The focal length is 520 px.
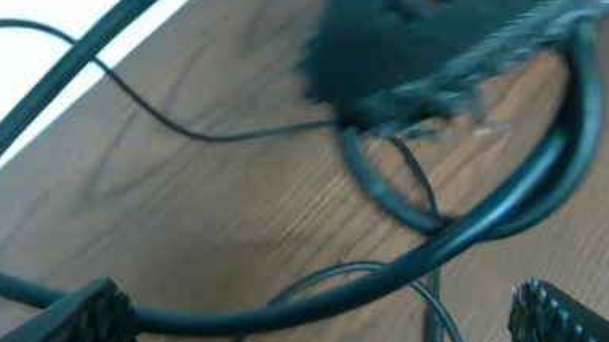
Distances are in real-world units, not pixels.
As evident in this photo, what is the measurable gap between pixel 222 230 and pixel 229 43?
0.195m

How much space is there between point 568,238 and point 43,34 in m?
0.440

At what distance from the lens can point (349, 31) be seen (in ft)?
0.257

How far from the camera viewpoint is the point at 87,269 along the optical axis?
0.407 metres

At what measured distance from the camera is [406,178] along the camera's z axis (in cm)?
39.0

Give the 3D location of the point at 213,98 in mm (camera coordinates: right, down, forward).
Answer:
(-82, -66, 468)

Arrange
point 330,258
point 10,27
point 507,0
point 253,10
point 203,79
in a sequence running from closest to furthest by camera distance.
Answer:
point 507,0 → point 330,258 → point 10,27 → point 203,79 → point 253,10

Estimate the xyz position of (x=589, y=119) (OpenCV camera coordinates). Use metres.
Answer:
(0.046, -0.008, 0.081)

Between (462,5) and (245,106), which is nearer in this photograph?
(462,5)

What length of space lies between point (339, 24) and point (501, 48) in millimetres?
24

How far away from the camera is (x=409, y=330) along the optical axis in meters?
0.337

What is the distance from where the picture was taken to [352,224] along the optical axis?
0.381 m

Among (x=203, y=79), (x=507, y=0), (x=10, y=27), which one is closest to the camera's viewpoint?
(x=507, y=0)

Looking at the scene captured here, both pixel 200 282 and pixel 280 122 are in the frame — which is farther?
pixel 280 122

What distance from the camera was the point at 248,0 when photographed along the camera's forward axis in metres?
0.526

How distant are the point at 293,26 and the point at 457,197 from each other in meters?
0.233

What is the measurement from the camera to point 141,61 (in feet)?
1.674

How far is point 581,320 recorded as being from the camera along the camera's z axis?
7.9 cm

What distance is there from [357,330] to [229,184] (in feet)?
0.497

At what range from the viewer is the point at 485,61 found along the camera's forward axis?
0.073 metres

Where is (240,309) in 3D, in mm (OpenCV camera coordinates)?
(-44, 94, 367)

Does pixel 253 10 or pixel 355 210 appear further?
pixel 253 10

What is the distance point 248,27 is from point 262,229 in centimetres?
21.7
